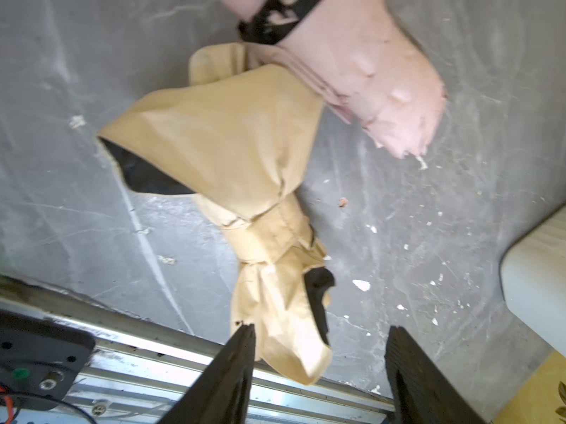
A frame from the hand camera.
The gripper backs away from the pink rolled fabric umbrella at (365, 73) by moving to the left.
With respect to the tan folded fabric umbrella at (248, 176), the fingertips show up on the right side of the frame.
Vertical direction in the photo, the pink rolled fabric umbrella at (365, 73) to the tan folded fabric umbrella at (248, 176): down.
